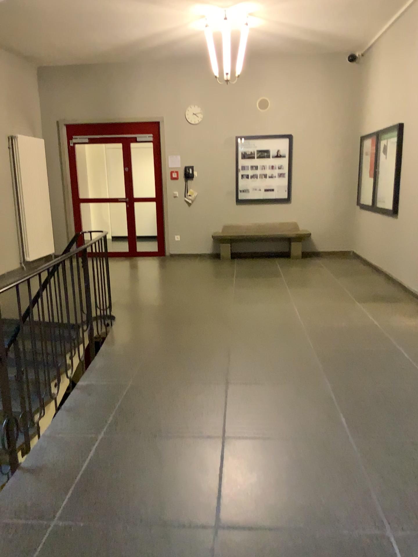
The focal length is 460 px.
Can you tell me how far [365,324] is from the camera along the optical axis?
14.6 ft

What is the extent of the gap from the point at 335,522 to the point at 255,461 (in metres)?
0.52

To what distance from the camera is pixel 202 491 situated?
2.12 metres

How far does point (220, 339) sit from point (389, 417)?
67.3 inches

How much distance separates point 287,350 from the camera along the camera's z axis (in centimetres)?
384

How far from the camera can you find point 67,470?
7.56 feet

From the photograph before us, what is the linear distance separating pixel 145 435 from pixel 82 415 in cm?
49

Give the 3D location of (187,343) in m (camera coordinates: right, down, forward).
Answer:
(-0.18, 0.62, 4.02)

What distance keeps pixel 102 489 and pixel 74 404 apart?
935 mm

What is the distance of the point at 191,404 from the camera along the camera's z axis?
2.94m

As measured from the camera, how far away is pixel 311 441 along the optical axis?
8.23ft

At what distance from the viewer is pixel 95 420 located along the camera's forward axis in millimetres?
2789

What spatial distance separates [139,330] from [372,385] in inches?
85.2

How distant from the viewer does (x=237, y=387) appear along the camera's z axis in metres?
3.17

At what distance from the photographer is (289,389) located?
123 inches

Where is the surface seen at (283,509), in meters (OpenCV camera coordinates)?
(0.32, 1.02, 2.00)

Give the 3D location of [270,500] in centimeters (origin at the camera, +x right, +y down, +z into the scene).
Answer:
(28, 102, 205)
